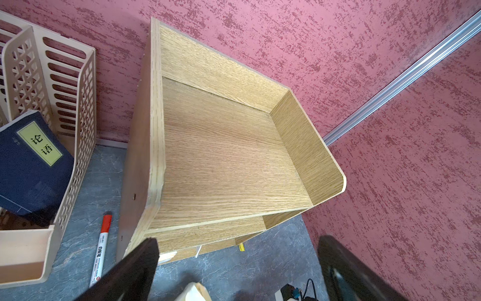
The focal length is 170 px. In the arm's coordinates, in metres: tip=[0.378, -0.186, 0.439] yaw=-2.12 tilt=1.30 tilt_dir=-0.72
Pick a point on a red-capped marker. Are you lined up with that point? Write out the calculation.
Red-capped marker: pixel (107, 217)
Going straight down, the gripper lands at: (178, 278)
Offset right in the picture ≈ -0.112 m
Offset up in the picture ≈ 0.144 m
Picture right, in the arm's axes = (cos(yaw), sin(yaw)) = (cos(-2.12), sin(-2.12)) = (-0.522, -0.853)
Picture up, in the arm's axes = (-sin(yaw), cos(yaw)) = (0.853, -0.522)
Move = offset right * picture right + offset up * picture up = -0.112 * (-0.522, -0.853) + 0.144 * (0.853, -0.522) = (0.181, 0.020) m
Goal = tip + move = (0.378, -0.186) + (0.181, 0.020) = (0.559, -0.166) m
Distance to move = sqrt(0.181^2 + 0.020^2) = 0.182 m
Lined up (within 0.02 m)? 0.182 >= 0.02, so no
